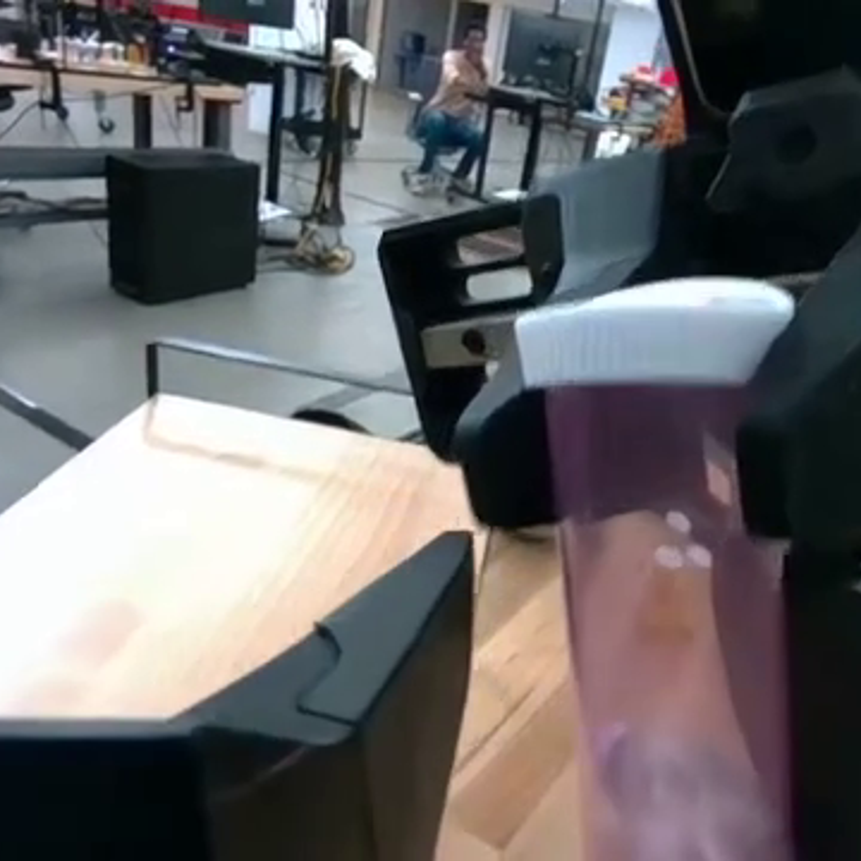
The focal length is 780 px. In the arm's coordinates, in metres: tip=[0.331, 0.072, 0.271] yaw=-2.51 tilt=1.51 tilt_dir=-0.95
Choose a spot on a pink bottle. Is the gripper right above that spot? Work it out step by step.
Pink bottle: pixel (639, 357)
Going straight down, the gripper lands: below the picture
Gap right in the picture ≈ -0.007 m
Gap up in the picture ≈ -0.016 m, after correcting for the viewing angle (in raw pixels, the point is above the landing spot)
Picture right, in the arm's axes = (cos(yaw), sin(yaw)) = (cos(-2.51), sin(-2.51)) = (-0.807, -0.590)
Picture up, in the arm's axes = (-sin(yaw), cos(yaw)) = (0.590, -0.807)
Move = gap right × picture right + gap up × picture up = -0.007 × (-0.807, -0.590) + (-0.016) × (0.590, -0.807) = (-0.004, 0.017) m
Target = tip + move = (0.331, 0.072) + (-0.004, 0.017) = (0.327, 0.089) m
Distance to move = √((-0.004)² + 0.017²) = 0.017 m
Lined up (within 0.02 m)? 0.017 < 0.02, so yes
